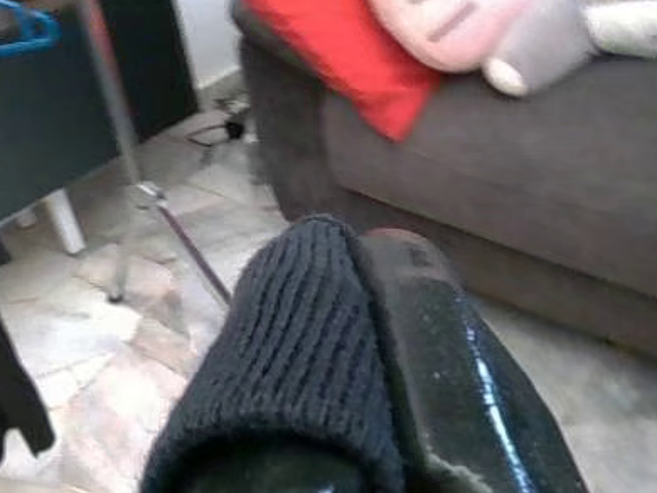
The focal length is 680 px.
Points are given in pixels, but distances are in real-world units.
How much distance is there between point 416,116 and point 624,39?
27.7 cm

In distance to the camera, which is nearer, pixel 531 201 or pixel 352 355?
pixel 352 355

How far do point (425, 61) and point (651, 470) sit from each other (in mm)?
639

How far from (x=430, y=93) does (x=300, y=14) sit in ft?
0.724

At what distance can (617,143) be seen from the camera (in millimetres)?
906

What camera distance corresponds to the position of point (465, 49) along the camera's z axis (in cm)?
96.5

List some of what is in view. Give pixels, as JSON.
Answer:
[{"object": "black knit garment", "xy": [285, 389]}]

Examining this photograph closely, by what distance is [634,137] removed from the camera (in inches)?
35.49

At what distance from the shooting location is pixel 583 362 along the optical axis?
1.139 meters

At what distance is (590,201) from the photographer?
92.2cm

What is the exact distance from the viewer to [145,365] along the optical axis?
4.022 ft

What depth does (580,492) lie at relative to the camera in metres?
0.082

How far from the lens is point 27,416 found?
34.88 inches

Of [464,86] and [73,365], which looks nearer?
[464,86]

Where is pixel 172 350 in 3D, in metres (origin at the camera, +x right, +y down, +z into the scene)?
(-0.292, 0.196, 1.250)

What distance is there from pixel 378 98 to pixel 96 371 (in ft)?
2.293

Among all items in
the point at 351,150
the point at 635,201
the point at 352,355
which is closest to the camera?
the point at 352,355

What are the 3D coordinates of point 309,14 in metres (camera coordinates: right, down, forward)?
(-0.030, -0.334, 1.017)
